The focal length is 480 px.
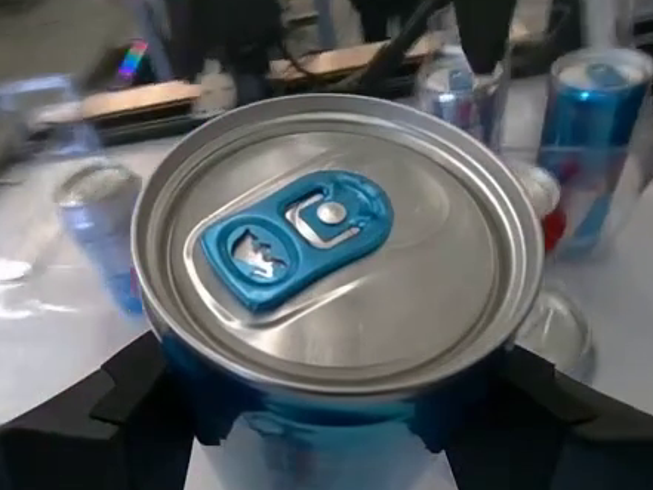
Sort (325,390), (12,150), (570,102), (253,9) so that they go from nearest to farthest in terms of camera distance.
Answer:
(325,390) → (570,102) → (253,9) → (12,150)

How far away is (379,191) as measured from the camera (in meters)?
0.080

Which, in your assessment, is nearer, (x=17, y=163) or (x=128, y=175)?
(x=128, y=175)

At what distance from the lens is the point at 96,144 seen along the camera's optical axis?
611 mm

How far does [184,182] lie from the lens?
0.079m

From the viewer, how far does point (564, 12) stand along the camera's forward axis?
0.582 meters

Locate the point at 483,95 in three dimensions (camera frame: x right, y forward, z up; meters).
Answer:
(0.097, 0.310, 0.093)

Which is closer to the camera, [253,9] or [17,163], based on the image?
[253,9]

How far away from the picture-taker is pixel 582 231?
34.9cm

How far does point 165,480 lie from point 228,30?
542 millimetres

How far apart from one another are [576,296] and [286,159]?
1.061 ft

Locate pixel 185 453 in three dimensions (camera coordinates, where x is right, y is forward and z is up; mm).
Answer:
(-25, 82, -37)

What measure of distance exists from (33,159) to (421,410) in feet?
2.276

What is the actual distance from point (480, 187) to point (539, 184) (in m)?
0.194

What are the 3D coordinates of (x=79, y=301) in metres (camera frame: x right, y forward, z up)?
(-0.225, 0.414, -0.051)

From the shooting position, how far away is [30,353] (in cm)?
37.7

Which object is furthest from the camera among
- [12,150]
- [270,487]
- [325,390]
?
[12,150]

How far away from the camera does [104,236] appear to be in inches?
13.06

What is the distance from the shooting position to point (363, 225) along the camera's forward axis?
0.076 meters

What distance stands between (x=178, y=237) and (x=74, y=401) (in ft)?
0.091

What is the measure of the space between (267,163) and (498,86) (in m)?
0.274

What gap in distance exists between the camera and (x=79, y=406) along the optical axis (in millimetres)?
58

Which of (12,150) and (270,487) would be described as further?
(12,150)
